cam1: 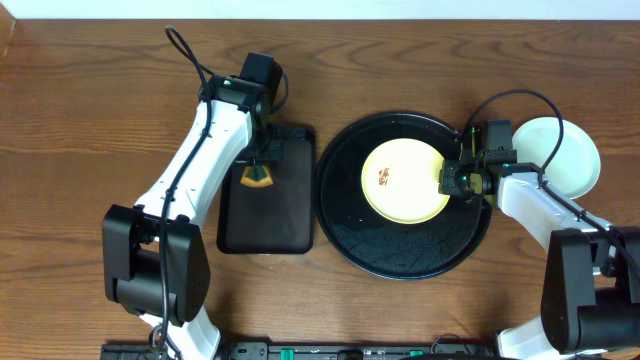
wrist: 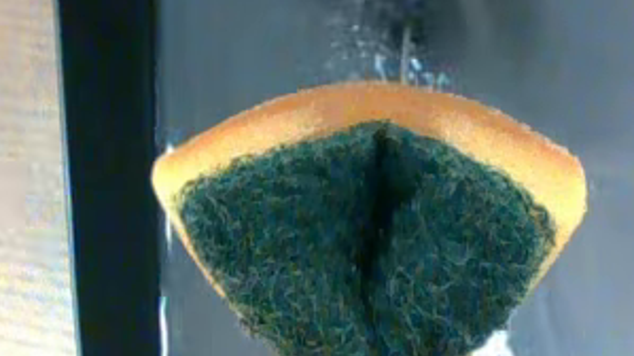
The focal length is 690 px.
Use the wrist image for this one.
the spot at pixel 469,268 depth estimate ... 0.083 m.
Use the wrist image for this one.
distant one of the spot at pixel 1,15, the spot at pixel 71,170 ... The spot at pixel 1,15.
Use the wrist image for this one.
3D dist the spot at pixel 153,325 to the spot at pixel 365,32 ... 0.116 m.
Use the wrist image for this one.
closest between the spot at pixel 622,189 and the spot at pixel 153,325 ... The spot at pixel 622,189.
